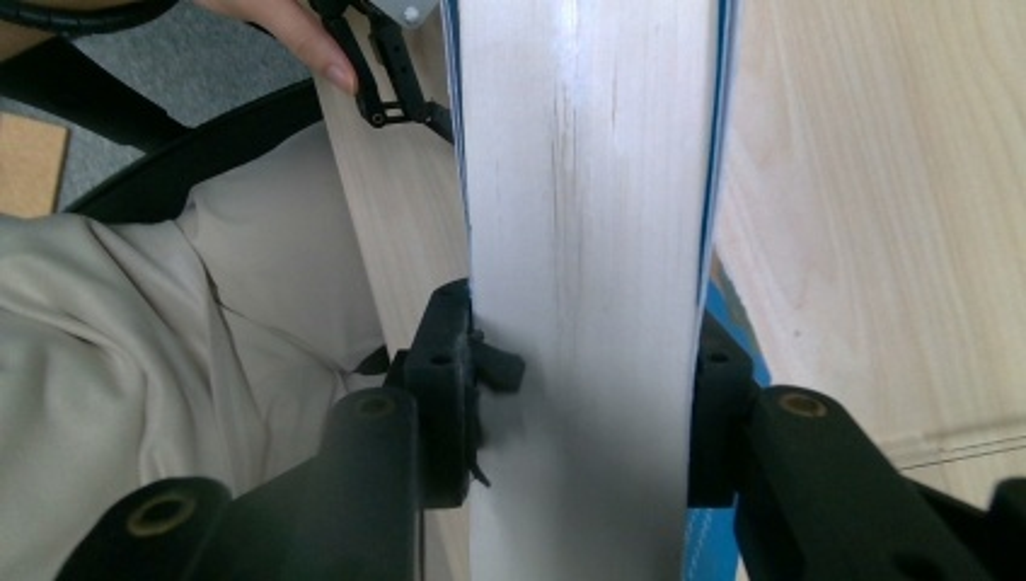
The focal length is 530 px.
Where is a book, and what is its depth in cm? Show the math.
Pixel: (581, 182)
Edges: (475, 290), (705, 290)
Size in pixels = 705 − 475 = 230 px
Actual size ≈ 3.4 cm
Depth = focal length × actual size / size in pixels = 530 × 3.4 / 230 = 7.8 cm
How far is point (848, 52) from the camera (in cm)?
28.7
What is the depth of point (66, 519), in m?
0.295
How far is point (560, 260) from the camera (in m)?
0.078
